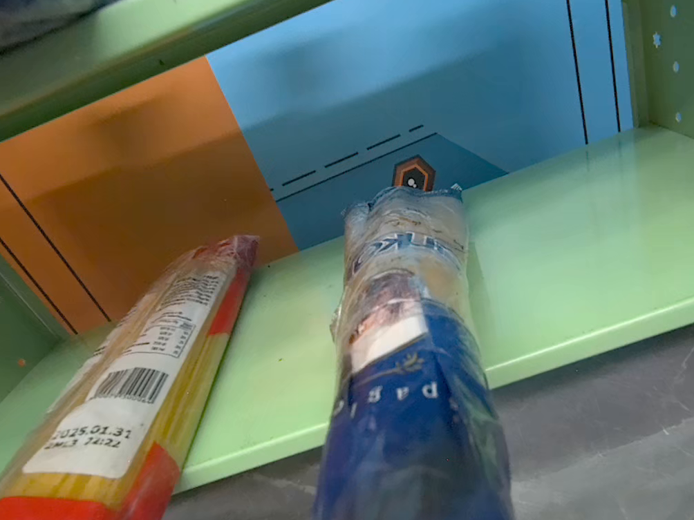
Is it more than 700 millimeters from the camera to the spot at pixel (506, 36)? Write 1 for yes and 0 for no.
0

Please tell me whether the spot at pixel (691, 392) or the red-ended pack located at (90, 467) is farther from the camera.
spot at pixel (691, 392)

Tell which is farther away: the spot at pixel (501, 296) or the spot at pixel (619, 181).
spot at pixel (619, 181)

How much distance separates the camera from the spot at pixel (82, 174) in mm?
461

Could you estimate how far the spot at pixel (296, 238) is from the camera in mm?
492

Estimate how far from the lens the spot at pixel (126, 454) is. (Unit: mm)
189

